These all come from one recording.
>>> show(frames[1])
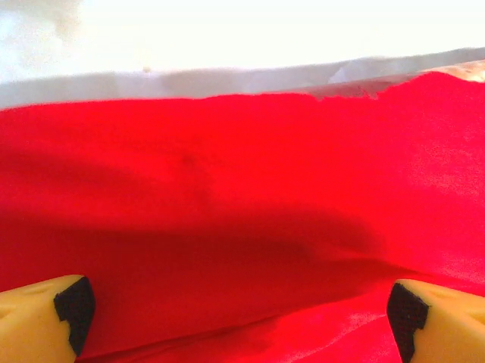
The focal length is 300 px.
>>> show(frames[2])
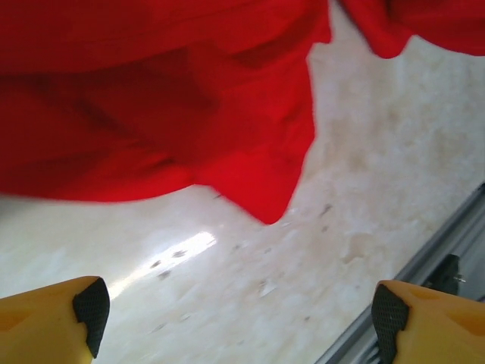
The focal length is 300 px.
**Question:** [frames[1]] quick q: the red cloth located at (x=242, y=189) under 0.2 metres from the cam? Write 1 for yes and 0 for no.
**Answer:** 1

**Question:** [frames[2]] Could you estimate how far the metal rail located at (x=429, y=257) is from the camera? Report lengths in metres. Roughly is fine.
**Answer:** 0.38

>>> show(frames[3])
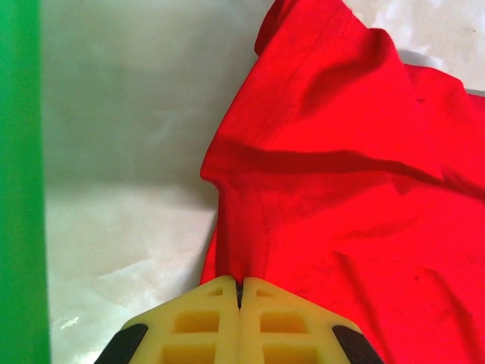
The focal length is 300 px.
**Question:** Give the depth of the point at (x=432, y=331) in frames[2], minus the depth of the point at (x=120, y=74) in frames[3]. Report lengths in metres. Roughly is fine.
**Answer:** -0.05

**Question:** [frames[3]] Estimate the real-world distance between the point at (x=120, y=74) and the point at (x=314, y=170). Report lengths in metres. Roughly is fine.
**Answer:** 0.10

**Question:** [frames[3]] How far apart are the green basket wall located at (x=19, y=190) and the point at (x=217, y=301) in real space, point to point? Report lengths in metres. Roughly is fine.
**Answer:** 0.09

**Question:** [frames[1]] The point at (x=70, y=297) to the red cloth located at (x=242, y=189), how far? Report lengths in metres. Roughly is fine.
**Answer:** 0.06

